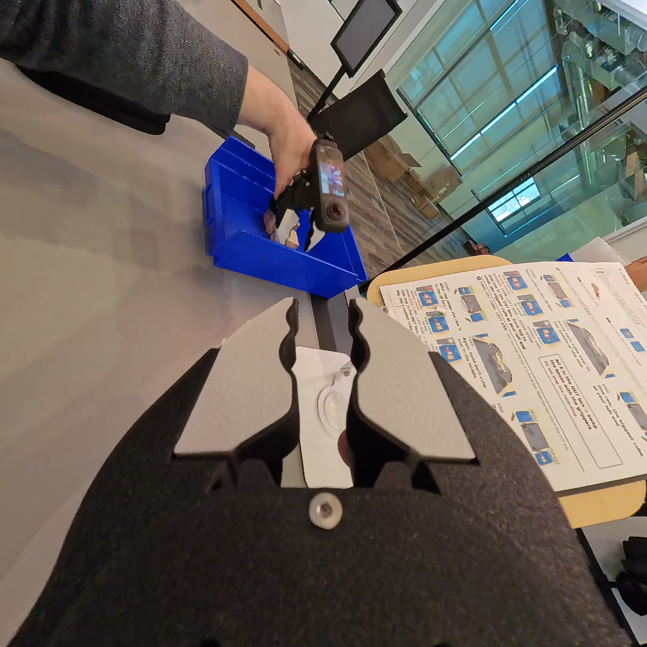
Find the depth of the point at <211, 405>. 7.2 cm.
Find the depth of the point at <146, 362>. 31.0 cm.
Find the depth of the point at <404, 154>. 444.6 cm.
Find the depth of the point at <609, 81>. 350.0 cm.
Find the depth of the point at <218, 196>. 44.0 cm.
